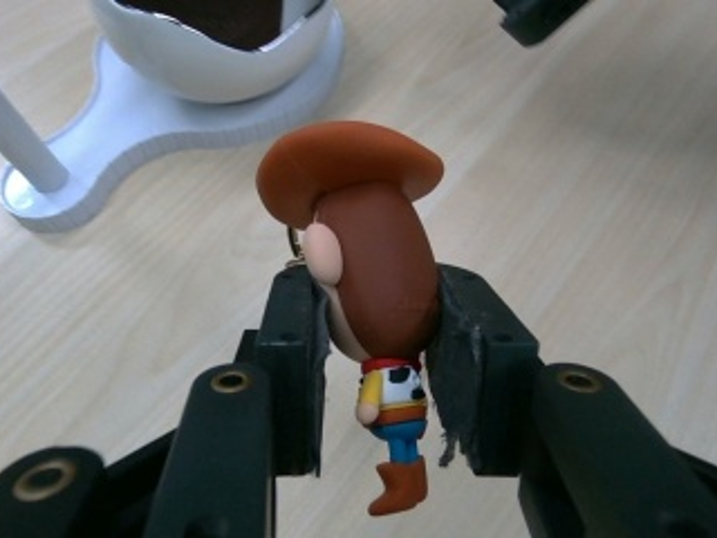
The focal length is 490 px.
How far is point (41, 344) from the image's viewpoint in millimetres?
239

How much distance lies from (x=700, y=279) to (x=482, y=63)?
0.188 m

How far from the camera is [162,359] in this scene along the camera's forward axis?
0.237m

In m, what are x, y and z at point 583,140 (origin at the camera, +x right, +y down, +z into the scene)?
(0.138, -0.079, 0.305)

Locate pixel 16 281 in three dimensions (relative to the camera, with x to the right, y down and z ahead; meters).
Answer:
(-0.186, 0.007, 0.254)

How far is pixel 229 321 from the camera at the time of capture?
247 mm

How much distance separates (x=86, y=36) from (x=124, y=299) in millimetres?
218

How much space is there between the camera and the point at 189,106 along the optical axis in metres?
0.292

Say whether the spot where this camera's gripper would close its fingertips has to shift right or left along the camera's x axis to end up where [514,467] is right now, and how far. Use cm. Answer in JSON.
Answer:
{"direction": "right", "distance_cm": 2.1}

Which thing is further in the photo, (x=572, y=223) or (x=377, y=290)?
(x=572, y=223)

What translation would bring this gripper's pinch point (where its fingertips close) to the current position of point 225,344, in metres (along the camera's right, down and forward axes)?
(-0.071, 0.030, 0.128)

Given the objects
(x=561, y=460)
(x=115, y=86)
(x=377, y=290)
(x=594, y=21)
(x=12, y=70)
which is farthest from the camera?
(x=594, y=21)

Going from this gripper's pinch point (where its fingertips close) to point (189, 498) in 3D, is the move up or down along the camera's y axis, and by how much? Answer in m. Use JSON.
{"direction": "down", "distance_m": 0.017}

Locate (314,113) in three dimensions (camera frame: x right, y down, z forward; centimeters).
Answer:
(-2.8, -10.0, 31.1)

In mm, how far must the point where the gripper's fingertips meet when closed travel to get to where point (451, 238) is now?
166

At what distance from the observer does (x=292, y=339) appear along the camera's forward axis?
3.02 inches

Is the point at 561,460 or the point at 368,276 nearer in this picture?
the point at 561,460

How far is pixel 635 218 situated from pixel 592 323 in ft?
0.242

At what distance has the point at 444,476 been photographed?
0.217 m

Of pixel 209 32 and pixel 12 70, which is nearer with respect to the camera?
pixel 209 32

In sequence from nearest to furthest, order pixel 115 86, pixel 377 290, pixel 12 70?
pixel 377 290 < pixel 115 86 < pixel 12 70

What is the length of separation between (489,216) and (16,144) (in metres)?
0.253

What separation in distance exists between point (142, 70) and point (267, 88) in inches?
2.63

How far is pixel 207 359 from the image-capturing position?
0.237m

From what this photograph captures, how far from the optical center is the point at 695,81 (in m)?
0.329

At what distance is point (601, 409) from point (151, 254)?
0.248 metres

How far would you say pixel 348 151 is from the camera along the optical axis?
0.092 m
